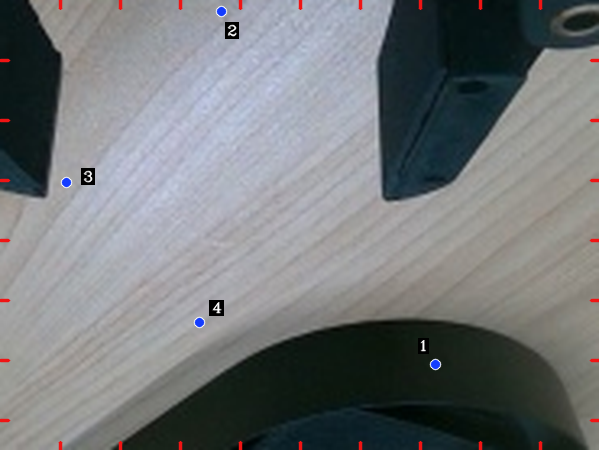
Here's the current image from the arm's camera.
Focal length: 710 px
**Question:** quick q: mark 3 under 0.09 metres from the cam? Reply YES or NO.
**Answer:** NO

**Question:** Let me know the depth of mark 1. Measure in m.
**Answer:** 0.221 metres

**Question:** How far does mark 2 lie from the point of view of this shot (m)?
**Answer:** 0.154 metres

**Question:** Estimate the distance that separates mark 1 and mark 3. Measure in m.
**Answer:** 0.122 metres

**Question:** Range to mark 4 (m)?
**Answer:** 0.227 metres

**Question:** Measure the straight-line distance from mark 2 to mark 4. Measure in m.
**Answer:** 0.109 metres

